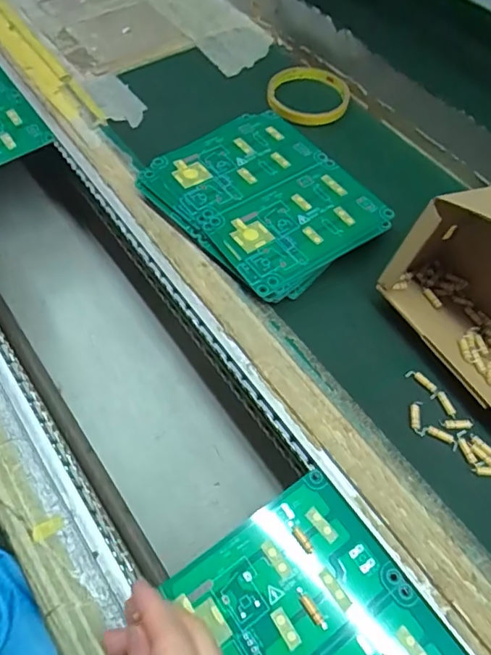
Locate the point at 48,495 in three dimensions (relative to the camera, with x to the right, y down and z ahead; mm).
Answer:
(-126, 107, 326)

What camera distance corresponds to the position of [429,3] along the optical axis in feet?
6.45

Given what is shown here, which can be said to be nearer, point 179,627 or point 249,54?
point 179,627

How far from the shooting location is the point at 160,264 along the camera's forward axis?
427 mm

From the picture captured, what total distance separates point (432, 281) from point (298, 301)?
4.13 inches

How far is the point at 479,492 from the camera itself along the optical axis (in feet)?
1.10

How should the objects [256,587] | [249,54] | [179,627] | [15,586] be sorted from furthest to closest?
1. [249,54]
2. [15,586]
3. [256,587]
4. [179,627]

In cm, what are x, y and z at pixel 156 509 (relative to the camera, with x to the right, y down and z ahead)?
(-7.6, 15.6, 43.8)

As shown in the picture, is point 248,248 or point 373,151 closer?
point 248,248

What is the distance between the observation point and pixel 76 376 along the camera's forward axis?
0.50 metres

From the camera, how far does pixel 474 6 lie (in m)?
1.95

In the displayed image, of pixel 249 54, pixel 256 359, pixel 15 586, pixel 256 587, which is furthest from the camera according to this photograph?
pixel 249 54

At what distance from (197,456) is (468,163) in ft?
1.18

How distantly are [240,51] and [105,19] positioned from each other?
173 millimetres

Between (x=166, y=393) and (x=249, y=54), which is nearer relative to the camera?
(x=166, y=393)

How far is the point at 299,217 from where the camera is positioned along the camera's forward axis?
41.9cm

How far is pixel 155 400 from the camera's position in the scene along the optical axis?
478 mm

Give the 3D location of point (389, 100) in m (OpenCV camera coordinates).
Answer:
(0.140, -0.221, 0.497)

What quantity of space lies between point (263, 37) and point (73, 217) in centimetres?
29.9

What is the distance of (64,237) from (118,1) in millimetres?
305

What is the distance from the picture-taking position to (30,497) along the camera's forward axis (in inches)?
12.83

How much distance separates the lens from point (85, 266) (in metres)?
0.57

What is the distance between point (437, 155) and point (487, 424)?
26.6 centimetres
